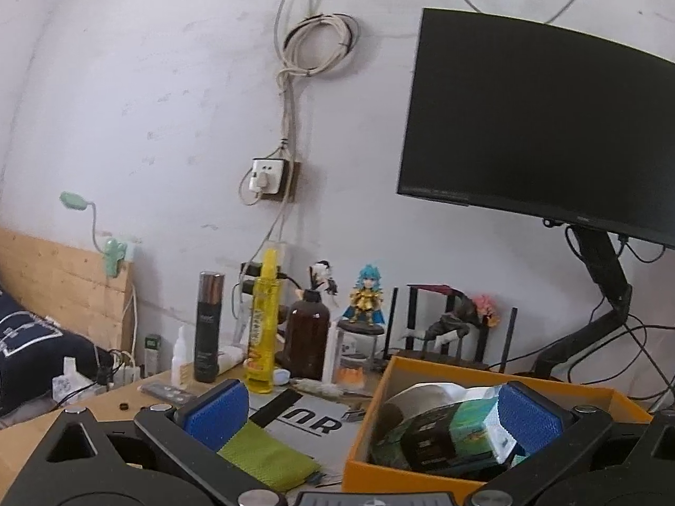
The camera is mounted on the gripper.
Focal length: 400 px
Which of the monitor or the yellow bottle near <265, 291> could be slid right, as the camera sees it, without getting any closer to the other?
Answer: the monitor
Starting your eye at the yellow bottle near <265, 291> in the image and moving it to the monitor, does your gaze move left or right?
Answer: right
